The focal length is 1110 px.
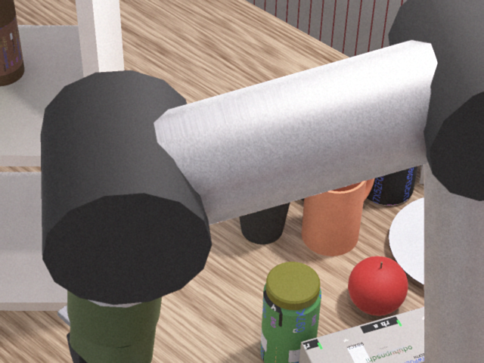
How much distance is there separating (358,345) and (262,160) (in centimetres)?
64.6

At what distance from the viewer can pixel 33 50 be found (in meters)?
1.269

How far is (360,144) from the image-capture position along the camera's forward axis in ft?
2.001

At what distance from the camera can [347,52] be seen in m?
1.989

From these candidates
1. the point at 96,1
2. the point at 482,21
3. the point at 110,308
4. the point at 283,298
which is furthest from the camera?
the point at 283,298

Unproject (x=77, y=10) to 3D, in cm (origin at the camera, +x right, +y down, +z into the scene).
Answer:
(-15.1, -15.7, 101.7)

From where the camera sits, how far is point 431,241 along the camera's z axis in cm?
72.4

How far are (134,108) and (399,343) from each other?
0.675 meters

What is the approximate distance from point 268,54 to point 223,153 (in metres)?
1.090

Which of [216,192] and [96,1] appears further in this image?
[96,1]

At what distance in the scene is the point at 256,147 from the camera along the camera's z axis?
0.608 metres

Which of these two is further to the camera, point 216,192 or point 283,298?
point 283,298

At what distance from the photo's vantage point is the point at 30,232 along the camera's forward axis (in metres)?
1.400

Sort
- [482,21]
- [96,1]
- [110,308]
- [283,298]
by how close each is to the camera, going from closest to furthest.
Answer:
[482,21], [110,308], [96,1], [283,298]

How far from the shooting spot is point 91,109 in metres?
0.625

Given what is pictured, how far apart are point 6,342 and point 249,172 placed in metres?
0.769

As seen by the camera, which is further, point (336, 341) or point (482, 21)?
point (336, 341)

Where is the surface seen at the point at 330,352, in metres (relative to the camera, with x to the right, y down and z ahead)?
(0.096, 0.186, 1.208)

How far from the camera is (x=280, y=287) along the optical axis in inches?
46.98

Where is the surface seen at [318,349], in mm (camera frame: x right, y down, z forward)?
(84, 183, 1211)

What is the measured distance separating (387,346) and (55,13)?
0.826 meters

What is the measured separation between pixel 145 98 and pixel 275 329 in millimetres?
626

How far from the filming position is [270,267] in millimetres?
1387
